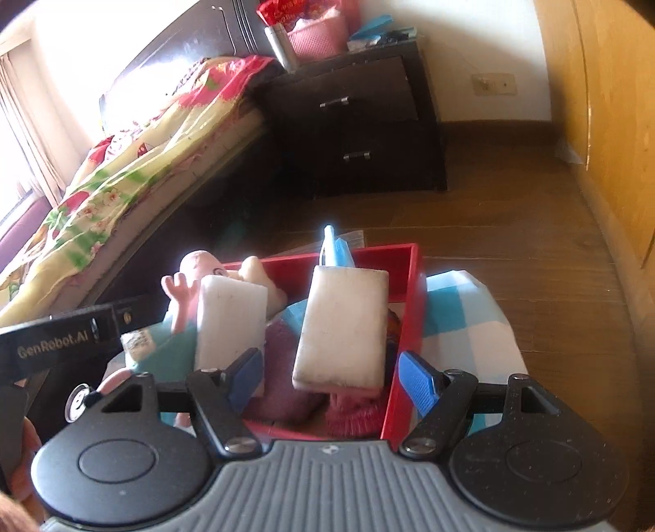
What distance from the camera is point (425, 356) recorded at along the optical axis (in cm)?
26.3

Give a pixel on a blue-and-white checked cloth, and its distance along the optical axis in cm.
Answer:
[467,311], 27.7 cm

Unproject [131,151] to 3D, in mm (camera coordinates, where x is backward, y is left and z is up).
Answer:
(-740, 620, 417)

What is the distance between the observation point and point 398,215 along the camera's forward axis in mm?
884

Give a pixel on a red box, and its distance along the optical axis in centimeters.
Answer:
[414, 287], 23.9 centimeters

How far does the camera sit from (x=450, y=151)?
41.60 inches

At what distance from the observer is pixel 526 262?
60.4 centimetres

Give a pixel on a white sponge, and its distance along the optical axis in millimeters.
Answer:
[344, 327], 211 millimeters

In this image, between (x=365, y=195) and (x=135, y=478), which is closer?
(x=135, y=478)

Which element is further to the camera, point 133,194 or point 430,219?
point 430,219

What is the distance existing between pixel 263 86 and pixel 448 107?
0.708m

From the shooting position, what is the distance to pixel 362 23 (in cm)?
81.7

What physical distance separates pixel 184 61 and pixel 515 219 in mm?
1541

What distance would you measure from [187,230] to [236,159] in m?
0.279

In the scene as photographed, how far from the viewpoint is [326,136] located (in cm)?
88.8

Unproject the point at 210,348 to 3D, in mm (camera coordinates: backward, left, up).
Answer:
(-226, 95, -51)

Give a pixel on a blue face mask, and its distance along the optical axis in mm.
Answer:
(336, 246), 274 mm

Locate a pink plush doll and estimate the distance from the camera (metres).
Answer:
(193, 268), 0.274 metres

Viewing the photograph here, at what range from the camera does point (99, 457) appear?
1.62 inches

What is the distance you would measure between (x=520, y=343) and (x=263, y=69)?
107.0cm

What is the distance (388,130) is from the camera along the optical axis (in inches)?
31.69

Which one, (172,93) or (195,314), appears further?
(172,93)
